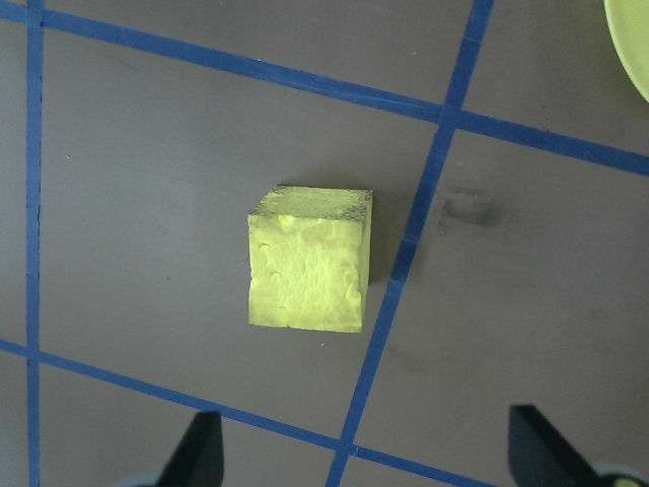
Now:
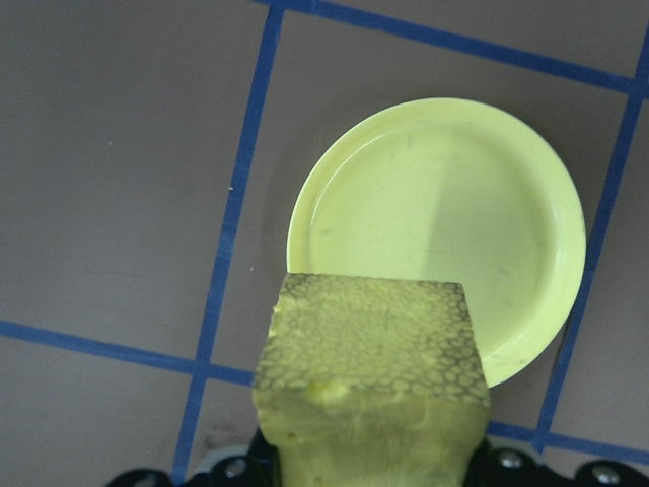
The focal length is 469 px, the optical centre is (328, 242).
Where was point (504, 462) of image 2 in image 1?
on the gripper
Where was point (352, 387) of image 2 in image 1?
moved
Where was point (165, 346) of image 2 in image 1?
[409, 86]
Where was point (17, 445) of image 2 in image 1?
[237, 201]
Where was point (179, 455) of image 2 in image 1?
[413, 221]
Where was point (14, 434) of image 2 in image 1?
[234, 189]
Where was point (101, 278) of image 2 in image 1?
out of view
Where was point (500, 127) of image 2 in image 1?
out of view
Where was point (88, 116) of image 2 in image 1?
out of view
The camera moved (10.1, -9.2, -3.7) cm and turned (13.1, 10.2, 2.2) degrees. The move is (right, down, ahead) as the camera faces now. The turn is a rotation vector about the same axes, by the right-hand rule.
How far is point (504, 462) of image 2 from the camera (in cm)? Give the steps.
Match in image 1: it moves with the camera, so can't triangulate
Depth by eye ~ 11.0 cm
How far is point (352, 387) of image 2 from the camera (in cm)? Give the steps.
Match in image 1: it moved, so can't triangulate
Depth by eye ~ 10.9 cm
